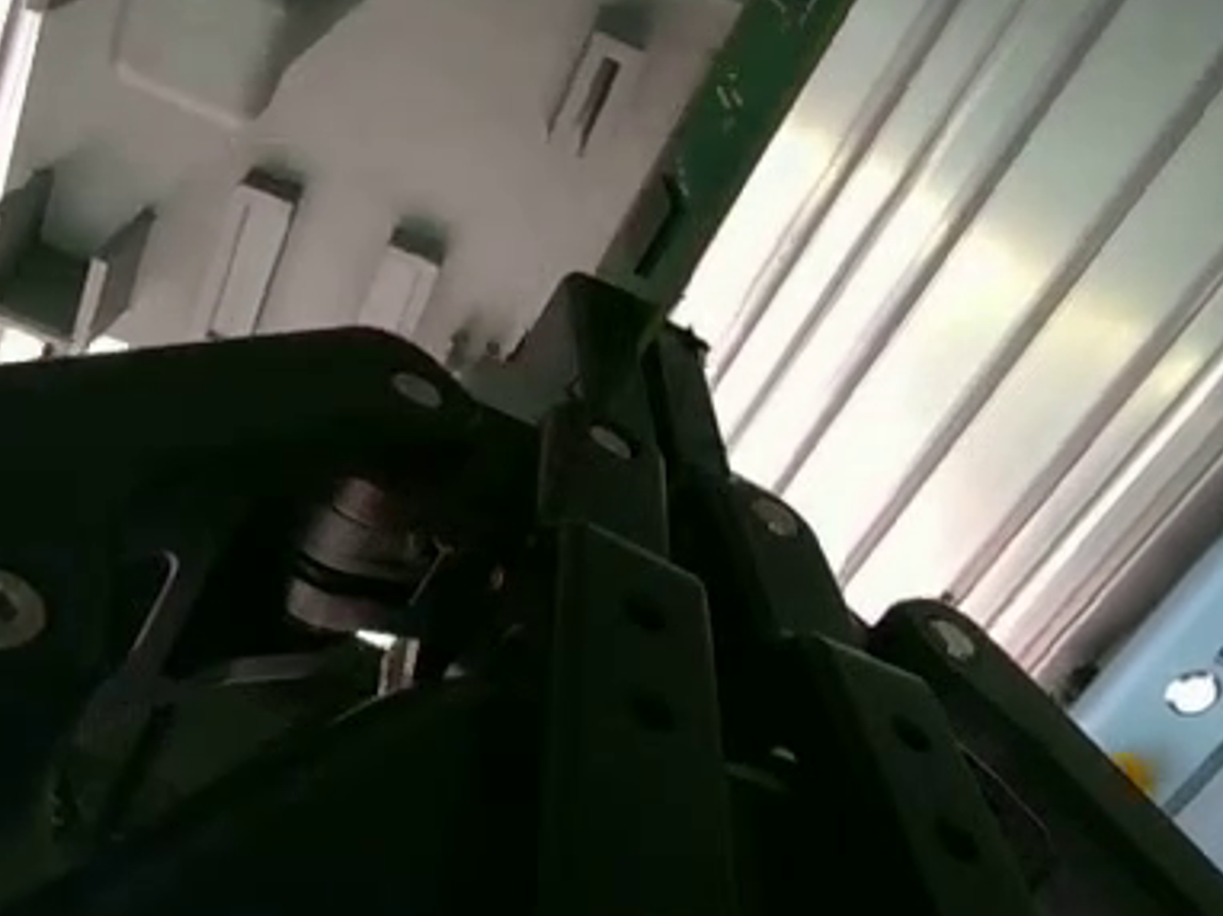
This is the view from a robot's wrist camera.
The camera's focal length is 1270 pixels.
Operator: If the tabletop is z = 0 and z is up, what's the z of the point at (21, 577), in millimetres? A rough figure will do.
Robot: Approx. 319 mm
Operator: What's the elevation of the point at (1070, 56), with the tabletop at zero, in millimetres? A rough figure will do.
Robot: Approx. 0 mm
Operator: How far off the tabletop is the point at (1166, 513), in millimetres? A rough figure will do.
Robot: Approx. 0 mm
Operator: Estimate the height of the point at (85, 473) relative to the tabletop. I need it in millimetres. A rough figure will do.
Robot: Approx. 308 mm
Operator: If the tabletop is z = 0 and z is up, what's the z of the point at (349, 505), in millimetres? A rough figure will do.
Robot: Approx. 288 mm
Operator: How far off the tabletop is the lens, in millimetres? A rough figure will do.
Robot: Approx. 378 mm
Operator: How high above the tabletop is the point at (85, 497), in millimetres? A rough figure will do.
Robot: Approx. 310 mm
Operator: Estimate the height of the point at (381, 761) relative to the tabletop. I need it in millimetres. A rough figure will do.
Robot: Approx. 321 mm
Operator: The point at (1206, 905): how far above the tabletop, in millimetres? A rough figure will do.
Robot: Approx. 309 mm
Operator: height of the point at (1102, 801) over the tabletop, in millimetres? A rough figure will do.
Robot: Approx. 299 mm
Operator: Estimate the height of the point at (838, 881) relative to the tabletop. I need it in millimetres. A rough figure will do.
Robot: Approx. 318 mm
